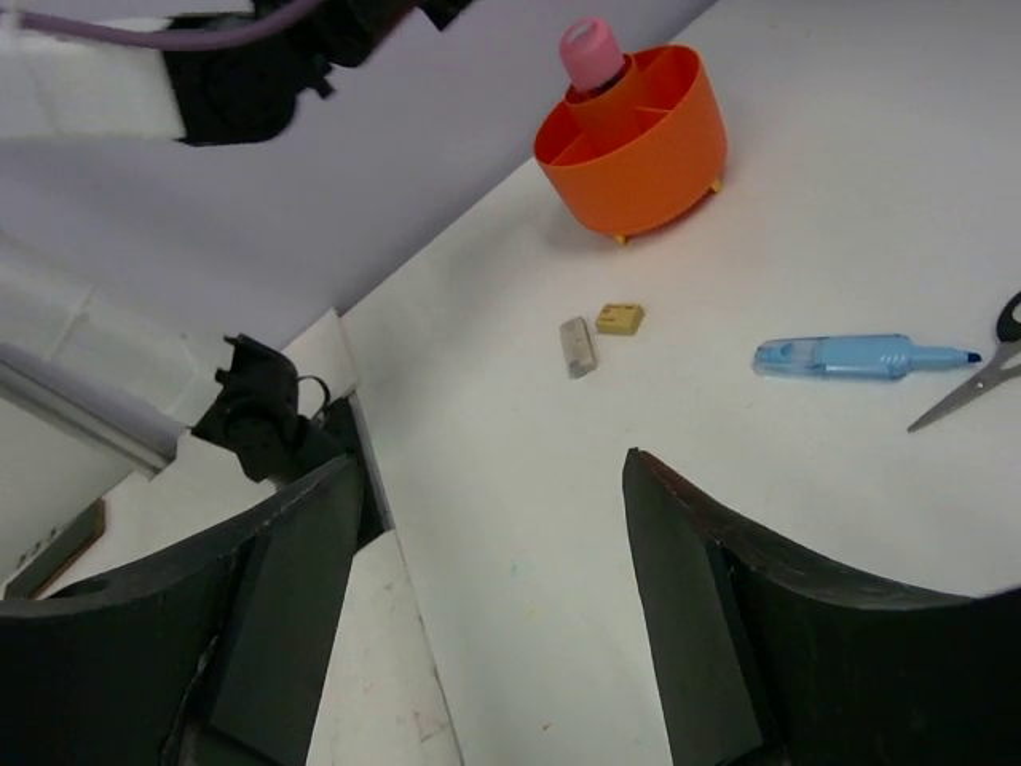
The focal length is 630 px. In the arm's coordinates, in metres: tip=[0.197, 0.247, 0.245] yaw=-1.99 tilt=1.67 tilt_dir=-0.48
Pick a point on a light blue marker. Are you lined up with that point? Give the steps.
Light blue marker: at (867, 358)
Where the gripper would land, going straight down: (753, 741)
Gap right in the picture ≈ 0.119 m
Gap up in the picture ≈ 0.169 m
Picture right, in the arm's axes = (cos(yaw), sin(yaw)) = (cos(-1.99), sin(-1.99)) = (-0.407, -0.913)
Picture up, in the arm's axes = (-sin(yaw), cos(yaw)) = (0.913, -0.407)
Move = gap right · picture right + gap up · picture up = 0.119 · (-0.407, -0.913) + 0.169 · (0.913, -0.407) = (0.106, -0.177) m
Goal = tip + move = (0.197, 0.247) + (0.106, -0.177) = (0.303, 0.070) m
Length of the move = √(0.106² + (-0.177)²) = 0.206 m
Lined up (within 0.02 m)? 0.206 ≥ 0.02, so no
